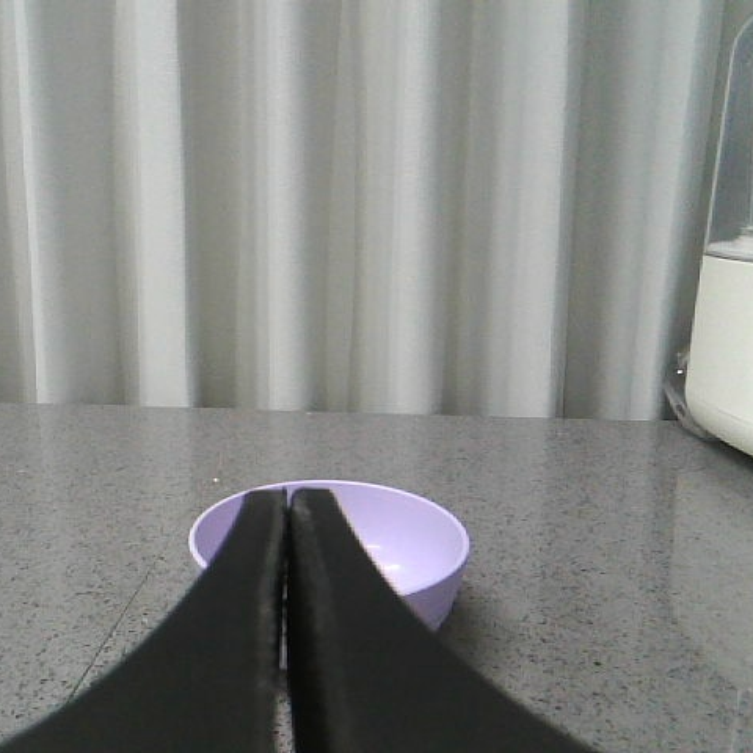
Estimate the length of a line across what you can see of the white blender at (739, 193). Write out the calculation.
Actual size: about 33.8 cm
Opposite edges: (739, 33), (739, 449)
Size in pixels = 449 - 33 = 416 px
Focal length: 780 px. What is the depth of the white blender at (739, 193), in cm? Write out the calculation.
Depth = focal length * actual size / size in pixels = 780 * 33.8 / 416 = 63.4 cm
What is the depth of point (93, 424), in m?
0.75
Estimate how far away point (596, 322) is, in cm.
79.3
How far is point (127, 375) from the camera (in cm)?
85.3
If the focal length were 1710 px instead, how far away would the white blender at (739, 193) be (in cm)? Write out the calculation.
Depth = focal length * actual size / size in pixels = 1710 * 33.8 / 416 = 138.9 cm
